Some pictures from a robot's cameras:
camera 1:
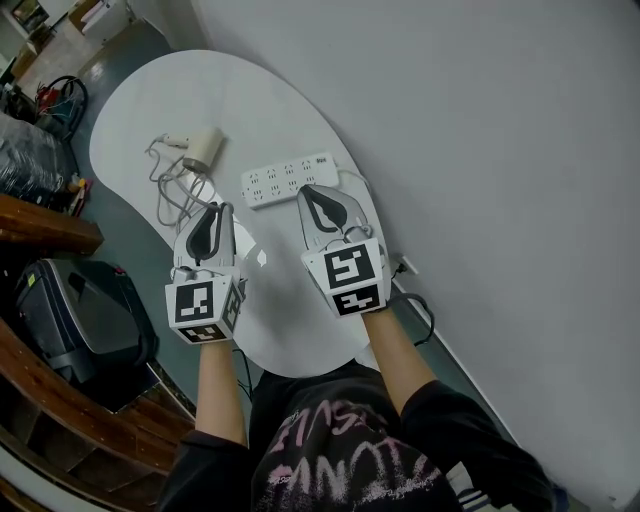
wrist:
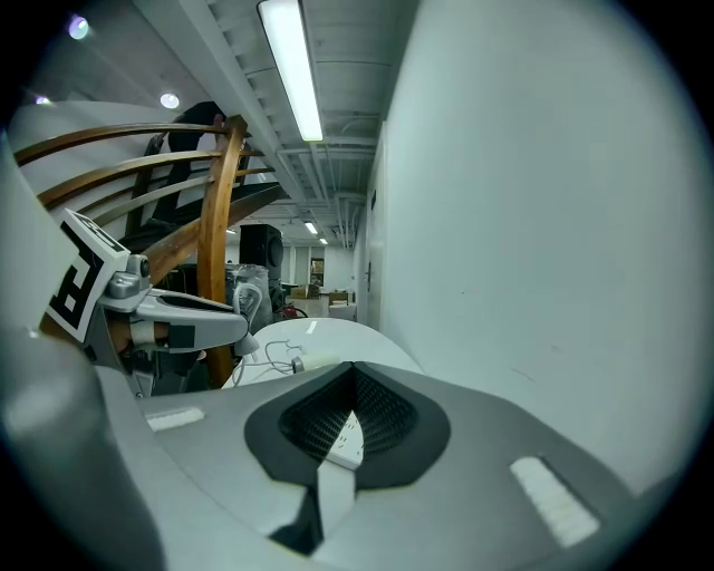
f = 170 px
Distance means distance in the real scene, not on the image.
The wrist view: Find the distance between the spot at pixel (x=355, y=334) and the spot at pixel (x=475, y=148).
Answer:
around 73.3 cm
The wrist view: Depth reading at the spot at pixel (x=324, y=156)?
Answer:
around 155.4 cm
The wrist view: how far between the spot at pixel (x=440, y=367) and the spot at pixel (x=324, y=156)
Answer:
around 202.5 cm
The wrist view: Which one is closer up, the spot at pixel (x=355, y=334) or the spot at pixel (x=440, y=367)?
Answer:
the spot at pixel (x=440, y=367)
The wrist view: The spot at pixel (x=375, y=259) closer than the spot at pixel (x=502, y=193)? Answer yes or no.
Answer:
no
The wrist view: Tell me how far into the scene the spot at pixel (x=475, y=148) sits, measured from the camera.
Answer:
around 22.7 cm
